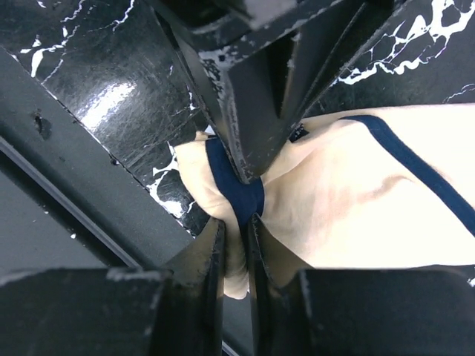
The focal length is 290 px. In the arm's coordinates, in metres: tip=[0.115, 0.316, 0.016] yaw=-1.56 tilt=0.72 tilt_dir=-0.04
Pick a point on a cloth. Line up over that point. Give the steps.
Cloth: at (345, 205)
Spot straight below the gripper: (237, 218)
Offset right in the picture ≈ 0.054 m
Offset up in the picture ≈ 0.007 m
Picture right, in the arm's axes = (cos(yaw), sin(yaw)) = (cos(-1.56), sin(-1.56)) = (0.011, -1.000)
Picture up, in the arm's axes = (-sin(yaw), cos(yaw)) = (1.000, 0.011)
Move = offset right * picture right + offset up * picture up = 0.054 * (0.011, -1.000) + 0.007 * (1.000, 0.011) = (0.008, -0.054) m
Goal = tip + move = (0.115, 0.316) + (0.008, -0.054) = (0.123, 0.262) m
Length of the move = sqrt(0.008^2 + (-0.054)^2) = 0.055 m
Already lined up (within 0.02 m)? 0.055 >= 0.02, so no
